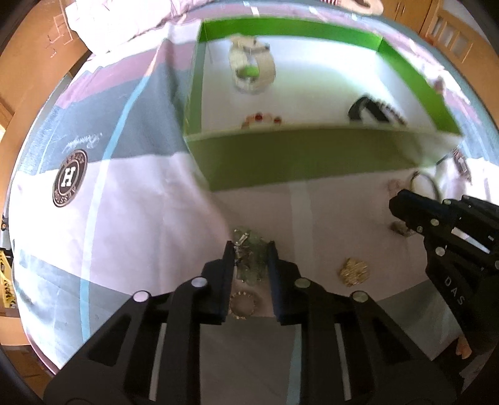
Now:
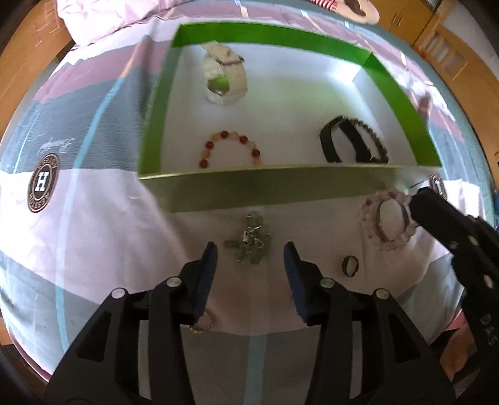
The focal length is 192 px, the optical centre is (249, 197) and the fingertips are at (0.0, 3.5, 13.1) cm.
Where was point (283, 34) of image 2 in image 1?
[297, 25]
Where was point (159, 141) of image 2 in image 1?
[197, 116]
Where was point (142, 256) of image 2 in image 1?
[179, 238]
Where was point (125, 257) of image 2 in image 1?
[160, 241]
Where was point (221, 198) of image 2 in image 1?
[261, 172]
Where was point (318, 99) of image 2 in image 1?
[341, 83]
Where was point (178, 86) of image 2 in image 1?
[207, 76]
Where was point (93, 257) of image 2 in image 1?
[124, 244]
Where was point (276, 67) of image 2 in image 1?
[296, 56]
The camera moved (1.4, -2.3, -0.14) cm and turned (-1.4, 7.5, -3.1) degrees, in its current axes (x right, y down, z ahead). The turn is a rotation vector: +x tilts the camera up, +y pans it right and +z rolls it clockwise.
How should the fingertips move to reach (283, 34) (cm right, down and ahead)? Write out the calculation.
In image 1: (297, 25)
Lens distortion: too large to triangulate
Estimated depth ≈ 17.2 cm
Right of the camera ≈ 4.3 cm
Down from the camera ≈ -20.5 cm
Offset = (right, down, depth) − fingertips = (4.3, -20.5, 17.2) − (0.0, 3.5, 13.1) = (4.3, -24.0, 4.1) cm
Is that point where the fingertips would close? no
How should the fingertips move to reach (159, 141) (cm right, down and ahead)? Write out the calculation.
In image 1: (197, 116)
Lens distortion: significant, but it mostly cancels in the depth
With the camera's turn undone = (197, 116) rotated by (1.4, -7.5, 3.1) degrees = (173, 103)
Parallax in y = 103 − 141 = -38 px
Pixels from centre = 103 − 197 = -94 px
Depth = (focal length × move down − pixels from centre × move ahead) ÷ parallax = (192 × (-2.3) − (-94) × (-0.14)) ÷ (-38) = (-441.6 − 13.16) ÷ (-38) = -454.76 ÷ (-38) = 12.0 cm
Right of the camera ≈ -6.3 cm
Down from the camera ≈ -3.9 cm
Offset = (right, down, depth) − fingertips = (-6.3, -3.9, 12.0) − (0.0, 3.5, 13.1) = (-6.3, -7.4, -1.1) cm
Is that point where the fingertips would close? no
